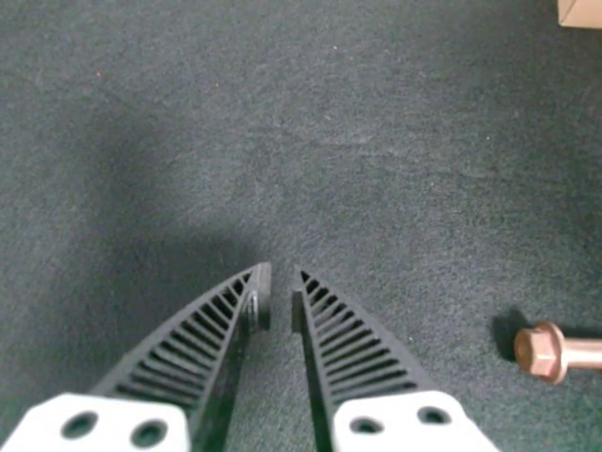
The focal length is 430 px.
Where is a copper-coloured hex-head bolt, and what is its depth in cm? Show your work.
Pixel: (541, 350)
Opposite edges: (548, 381), (563, 335)
Span in the image = √((563 - 548)² + (381 - 335)²) = 48 px
Physical span ≈ 1.6 cm
Depth = focal length · physical span / span in the image = 430 · 1.6 / 48 = 14.3 cm
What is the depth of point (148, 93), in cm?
20.2
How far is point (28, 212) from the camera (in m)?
0.18
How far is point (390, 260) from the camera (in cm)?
16.6
